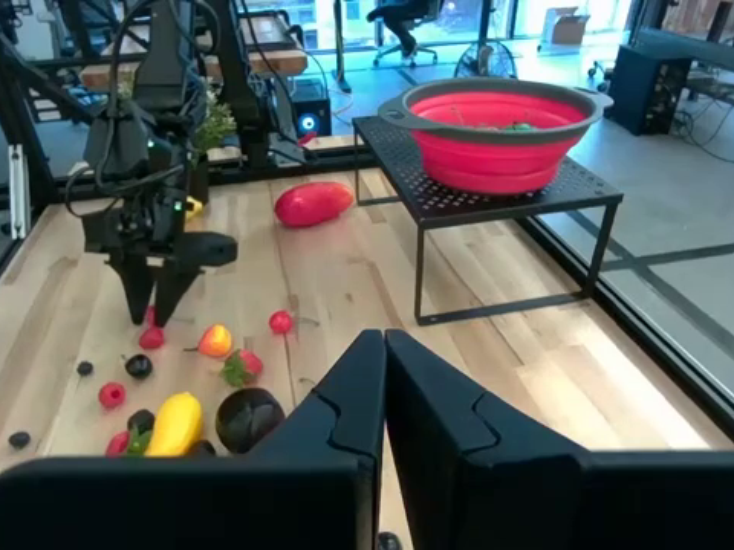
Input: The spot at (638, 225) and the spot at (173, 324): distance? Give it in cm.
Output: 230.1 centimetres
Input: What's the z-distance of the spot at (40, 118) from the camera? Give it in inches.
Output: 36.9 inches
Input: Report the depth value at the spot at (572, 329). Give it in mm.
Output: 545 millimetres
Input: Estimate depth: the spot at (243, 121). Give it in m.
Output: 0.790 metres
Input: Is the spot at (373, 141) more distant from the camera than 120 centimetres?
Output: no
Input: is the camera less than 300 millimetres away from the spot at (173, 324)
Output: no
